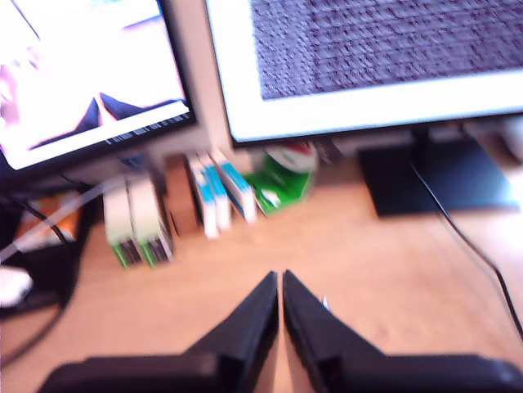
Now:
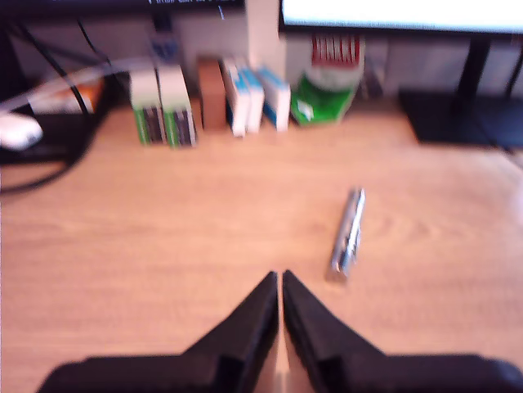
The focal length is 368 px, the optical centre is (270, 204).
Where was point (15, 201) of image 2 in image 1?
[19, 363]
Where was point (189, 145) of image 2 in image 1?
[166, 261]
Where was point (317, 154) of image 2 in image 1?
[285, 250]
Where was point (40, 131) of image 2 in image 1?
[30, 281]
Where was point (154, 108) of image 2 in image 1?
[129, 240]
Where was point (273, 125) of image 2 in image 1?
[243, 219]
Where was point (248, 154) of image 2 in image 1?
[223, 262]
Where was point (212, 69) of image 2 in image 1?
[178, 171]
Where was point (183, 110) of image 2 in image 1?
[156, 239]
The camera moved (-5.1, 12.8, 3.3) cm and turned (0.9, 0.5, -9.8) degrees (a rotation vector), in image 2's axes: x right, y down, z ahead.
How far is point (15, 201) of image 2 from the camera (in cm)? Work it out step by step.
Same point in image 1: (19, 363)
Lens distortion: small
Without the rotation = (19, 363) rotated by (-0.9, -0.5, 9.8) degrees = (-12, 325)
Parallax in y = 325 - 201 = 124 px
Pixels from centre = 325 - 204 = 121 px
Depth = (focal length · move down - pixels from centre · move ahead) / parallax = (368 · 12.8 - 121 · 3.3) / 124 = (4710.4 - 399.3) / 124 = 4311.1 / 124 = 34.8 cm
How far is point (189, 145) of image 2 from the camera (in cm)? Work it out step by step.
Same point in image 1: (166, 261)
Lens distortion: small
Without the rotation = (166, 261) rotated by (-0.9, -0.5, 9.8) degrees = (154, 248)
Parallax in y = 248 - 145 = 103 px
Pixels from centre = 248 - 204 = 44 px
Depth = (focal length · move down - pixels from centre · move ahead) / parallax = (368 · 12.8 - 44 · 3.3) / 103 = (4710.4 - 145.2) / 103 = 4565.2 / 103 = 44.3 cm
